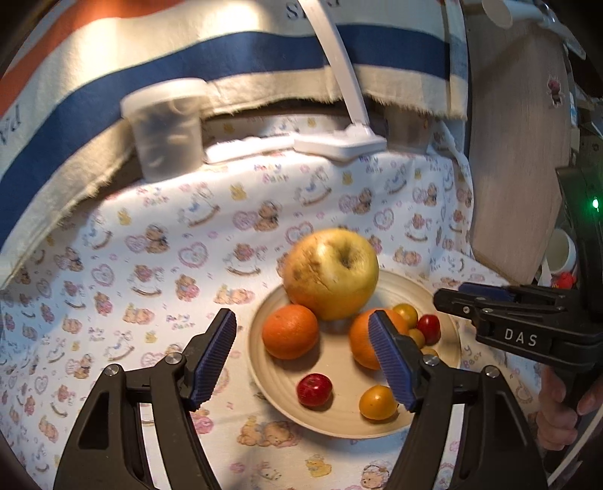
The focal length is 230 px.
How do the teddy-print cloth at column 135, row 274 and the orange at column 290, row 332 compare, which is closer to the camera?
=> orange
Guess how far the big yellow apple is from the lens. Use centimetres. Leave out the unit.
=> 18.7
I need the width of the orange at column 290, row 332. Use centimetres. Leave out the unit.
=> 4.8
